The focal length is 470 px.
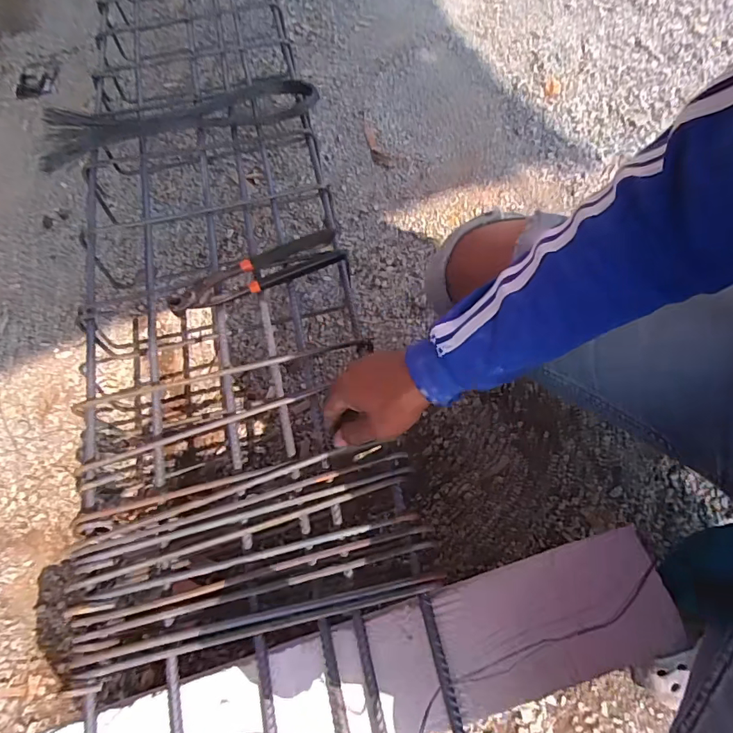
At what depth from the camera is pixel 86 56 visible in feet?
3.597

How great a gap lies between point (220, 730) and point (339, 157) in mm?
905

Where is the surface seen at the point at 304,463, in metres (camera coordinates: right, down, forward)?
(-0.063, 0.098, 0.473)

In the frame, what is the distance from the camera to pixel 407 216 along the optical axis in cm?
86.2

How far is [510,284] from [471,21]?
107.4 centimetres

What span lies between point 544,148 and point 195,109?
0.642 metres

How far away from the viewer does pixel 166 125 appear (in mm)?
723

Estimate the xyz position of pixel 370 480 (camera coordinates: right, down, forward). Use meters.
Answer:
(0.004, 0.113, 0.467)

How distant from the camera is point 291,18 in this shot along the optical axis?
109.5cm

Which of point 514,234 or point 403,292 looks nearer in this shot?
point 514,234

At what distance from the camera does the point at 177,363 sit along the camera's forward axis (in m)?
0.779

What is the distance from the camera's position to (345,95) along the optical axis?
996 mm

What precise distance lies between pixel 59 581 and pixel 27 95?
1039 millimetres

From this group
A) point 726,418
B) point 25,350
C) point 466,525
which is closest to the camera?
point 726,418

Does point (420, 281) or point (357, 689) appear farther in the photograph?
point (420, 281)

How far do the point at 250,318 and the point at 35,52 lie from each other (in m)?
0.924

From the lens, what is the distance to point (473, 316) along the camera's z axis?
0.378 meters

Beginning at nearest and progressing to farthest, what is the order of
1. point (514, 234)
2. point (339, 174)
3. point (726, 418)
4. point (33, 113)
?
point (726, 418), point (514, 234), point (339, 174), point (33, 113)

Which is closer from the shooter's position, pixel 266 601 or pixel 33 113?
pixel 266 601

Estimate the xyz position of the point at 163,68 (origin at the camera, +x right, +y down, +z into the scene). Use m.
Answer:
(-0.446, -0.652, 1.026)

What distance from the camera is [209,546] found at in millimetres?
451

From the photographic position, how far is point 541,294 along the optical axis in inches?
13.99

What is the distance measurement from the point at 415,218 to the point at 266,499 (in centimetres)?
59.6
